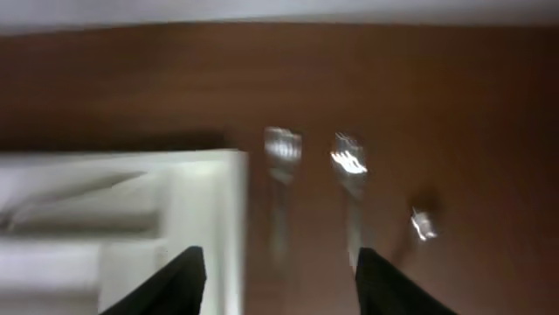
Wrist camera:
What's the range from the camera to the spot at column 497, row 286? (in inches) About 14.3 inches
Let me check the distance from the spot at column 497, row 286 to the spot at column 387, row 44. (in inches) About 14.2 inches
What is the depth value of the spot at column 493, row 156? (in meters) About 0.387 meters
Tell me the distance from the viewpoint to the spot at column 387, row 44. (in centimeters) About 42.2 centimeters
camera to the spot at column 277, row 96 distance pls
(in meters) About 0.421 meters
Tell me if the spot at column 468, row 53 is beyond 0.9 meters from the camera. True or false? False
